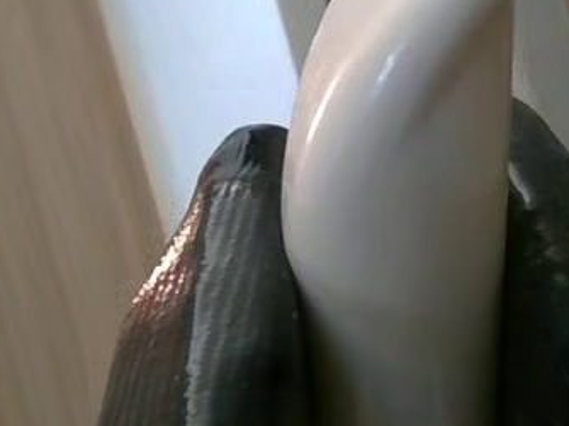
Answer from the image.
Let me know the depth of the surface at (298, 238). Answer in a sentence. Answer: I'd estimate 6.3 centimetres.
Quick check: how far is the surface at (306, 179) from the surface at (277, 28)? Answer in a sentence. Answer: It comes to 102.6 centimetres.
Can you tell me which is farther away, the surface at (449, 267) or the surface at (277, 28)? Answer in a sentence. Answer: The surface at (277, 28) lies farther out.
